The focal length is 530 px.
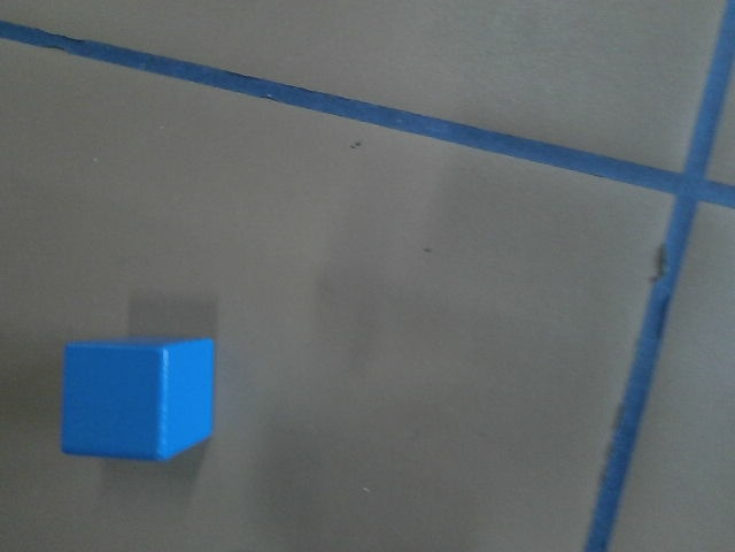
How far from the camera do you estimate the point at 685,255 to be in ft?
0.81

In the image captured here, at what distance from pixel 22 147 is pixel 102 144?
0.05 metres

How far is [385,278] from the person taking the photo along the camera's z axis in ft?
0.88

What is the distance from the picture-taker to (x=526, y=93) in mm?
263

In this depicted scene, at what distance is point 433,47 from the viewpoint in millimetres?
271

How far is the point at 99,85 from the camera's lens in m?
0.30

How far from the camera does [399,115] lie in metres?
0.27

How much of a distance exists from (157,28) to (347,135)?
12.7 centimetres

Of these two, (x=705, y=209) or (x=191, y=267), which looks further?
(x=191, y=267)

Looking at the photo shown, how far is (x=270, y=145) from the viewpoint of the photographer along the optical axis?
0.925ft

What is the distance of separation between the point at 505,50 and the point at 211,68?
156 millimetres

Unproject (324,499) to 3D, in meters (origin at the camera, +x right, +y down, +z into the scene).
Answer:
(-0.022, 0.113, 0.268)

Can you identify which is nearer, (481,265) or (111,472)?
(481,265)

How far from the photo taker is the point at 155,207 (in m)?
0.29

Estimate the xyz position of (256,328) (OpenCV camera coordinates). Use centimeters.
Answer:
(-5.9, 2.8, 27.8)

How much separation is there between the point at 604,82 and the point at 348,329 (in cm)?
17.4

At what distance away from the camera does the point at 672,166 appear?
25.0 cm

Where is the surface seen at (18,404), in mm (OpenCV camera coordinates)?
(-197, 73, 297)

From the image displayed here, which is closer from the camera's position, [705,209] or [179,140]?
[705,209]

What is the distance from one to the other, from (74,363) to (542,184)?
23.3 cm

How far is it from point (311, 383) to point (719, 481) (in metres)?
0.20
